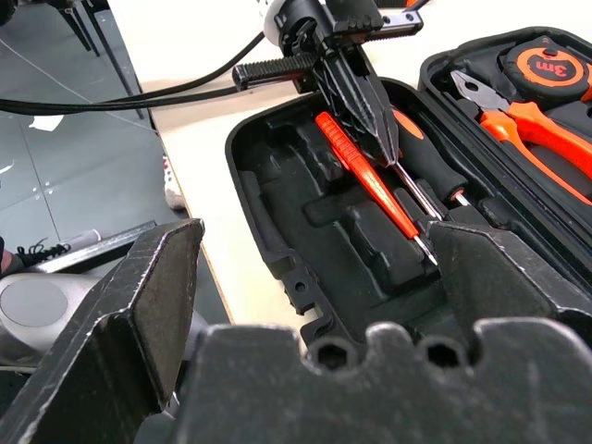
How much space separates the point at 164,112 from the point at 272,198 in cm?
12.6

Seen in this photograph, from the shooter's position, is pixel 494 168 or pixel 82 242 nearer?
pixel 494 168

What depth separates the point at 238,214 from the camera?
227 mm

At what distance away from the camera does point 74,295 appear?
0.337 metres

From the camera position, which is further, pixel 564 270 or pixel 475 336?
pixel 564 270

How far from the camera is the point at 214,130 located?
0.271 meters

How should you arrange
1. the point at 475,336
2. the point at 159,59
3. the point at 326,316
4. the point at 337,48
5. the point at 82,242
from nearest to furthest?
the point at 475,336 → the point at 326,316 → the point at 337,48 → the point at 159,59 → the point at 82,242

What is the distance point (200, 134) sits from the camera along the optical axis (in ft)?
0.885

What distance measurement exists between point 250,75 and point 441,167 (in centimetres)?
12.5

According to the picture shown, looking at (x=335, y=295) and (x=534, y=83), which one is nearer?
(x=335, y=295)

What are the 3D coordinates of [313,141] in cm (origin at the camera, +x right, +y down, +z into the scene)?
(1.4, -5.1, 23.6)

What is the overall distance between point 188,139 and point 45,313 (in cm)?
19.3

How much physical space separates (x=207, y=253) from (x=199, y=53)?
0.206 metres

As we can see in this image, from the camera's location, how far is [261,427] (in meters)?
0.041

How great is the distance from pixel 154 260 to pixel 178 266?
0.012m

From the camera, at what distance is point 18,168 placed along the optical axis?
1.188 meters

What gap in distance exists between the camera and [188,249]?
9.0 centimetres

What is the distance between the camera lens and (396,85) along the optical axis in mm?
255

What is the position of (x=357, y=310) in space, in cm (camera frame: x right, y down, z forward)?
(3.4, 4.7, 19.1)

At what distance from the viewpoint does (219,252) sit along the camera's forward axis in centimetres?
21.4

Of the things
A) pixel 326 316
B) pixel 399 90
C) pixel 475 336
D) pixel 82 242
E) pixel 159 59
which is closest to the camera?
pixel 475 336

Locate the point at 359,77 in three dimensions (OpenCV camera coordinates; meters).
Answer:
(0.039, -0.082, 0.210)

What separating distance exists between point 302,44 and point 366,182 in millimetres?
92
